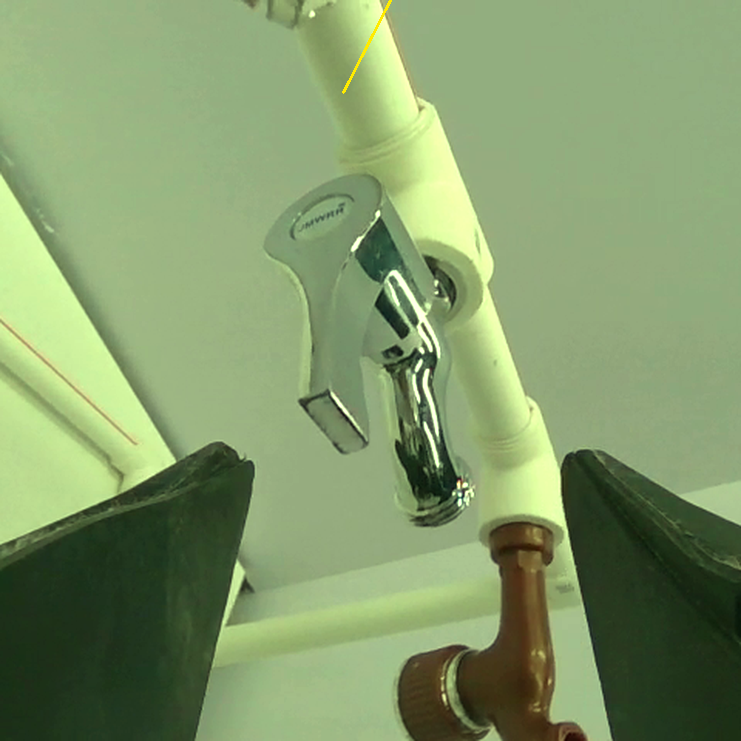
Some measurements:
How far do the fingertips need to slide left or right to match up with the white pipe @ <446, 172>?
right by 0.012 meters
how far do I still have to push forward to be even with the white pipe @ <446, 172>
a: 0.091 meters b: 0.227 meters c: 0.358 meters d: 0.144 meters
a
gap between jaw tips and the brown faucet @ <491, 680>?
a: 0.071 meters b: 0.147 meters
b
